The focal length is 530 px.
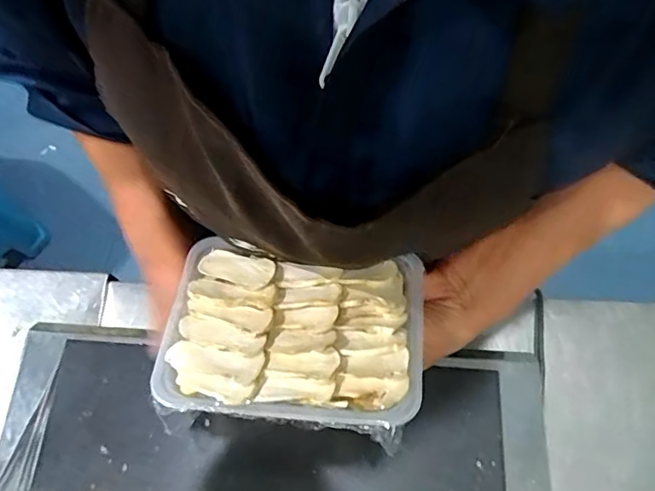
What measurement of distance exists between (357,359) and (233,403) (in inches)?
3.12

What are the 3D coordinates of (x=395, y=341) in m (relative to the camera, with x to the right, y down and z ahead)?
(0.042, 0.060, 0.328)

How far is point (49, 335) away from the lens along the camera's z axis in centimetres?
47.0

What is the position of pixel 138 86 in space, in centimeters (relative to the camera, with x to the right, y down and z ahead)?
(-9.0, -7.5, 25.0)

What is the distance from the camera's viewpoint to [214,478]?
1.414 ft

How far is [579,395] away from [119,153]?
1.577ft

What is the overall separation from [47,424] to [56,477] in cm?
4.3

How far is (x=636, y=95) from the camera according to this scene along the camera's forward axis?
0.213 m

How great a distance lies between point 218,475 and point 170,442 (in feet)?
0.155

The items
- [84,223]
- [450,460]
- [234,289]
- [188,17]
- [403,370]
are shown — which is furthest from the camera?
[84,223]

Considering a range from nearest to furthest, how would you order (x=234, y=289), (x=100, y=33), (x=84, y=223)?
(x=100, y=33) < (x=234, y=289) < (x=84, y=223)

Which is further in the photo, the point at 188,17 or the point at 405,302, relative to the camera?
the point at 405,302

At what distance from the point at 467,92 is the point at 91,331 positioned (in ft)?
1.338

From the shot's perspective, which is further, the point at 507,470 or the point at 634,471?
the point at 634,471

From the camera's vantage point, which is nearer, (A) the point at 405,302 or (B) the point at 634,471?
(A) the point at 405,302

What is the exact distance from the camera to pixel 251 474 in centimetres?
43.4

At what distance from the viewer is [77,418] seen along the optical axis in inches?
17.26

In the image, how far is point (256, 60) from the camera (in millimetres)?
208

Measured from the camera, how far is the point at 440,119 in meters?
0.221

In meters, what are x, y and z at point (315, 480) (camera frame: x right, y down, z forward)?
(-0.009, 0.192, 0.433)

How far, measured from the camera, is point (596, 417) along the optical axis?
1.719 ft

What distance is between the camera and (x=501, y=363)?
0.481 meters

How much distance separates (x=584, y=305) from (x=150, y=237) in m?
0.446
